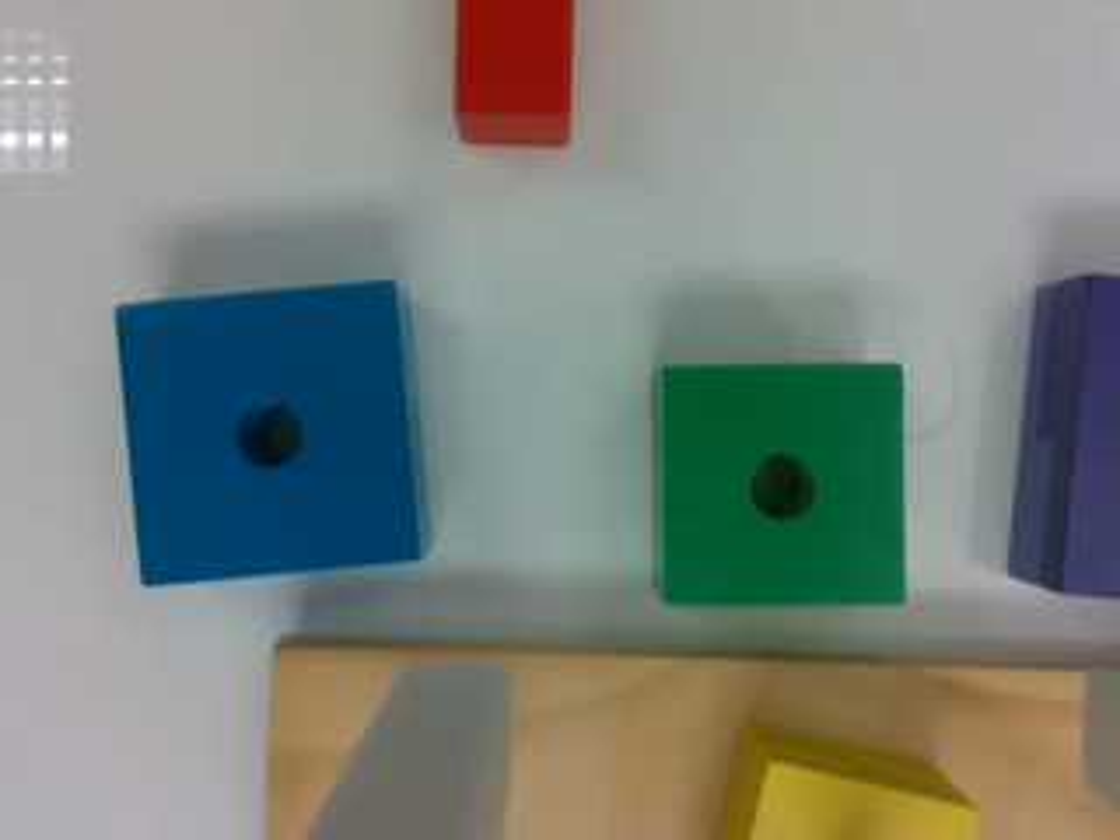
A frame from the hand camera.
Input: Toward the green block at <778, 456>: must the blue block at <274, 411> shift left or right in the frame?
(A) left (B) right
Output: B
Input: Based on the image, is the blue block at <274, 411> less than 2.2 inches across?
(A) No (B) Yes
Output: A
Input: Is the green block at <778, 456> narrow enough for the jaws at an opening of 5 inches?
(A) No (B) Yes
Output: B
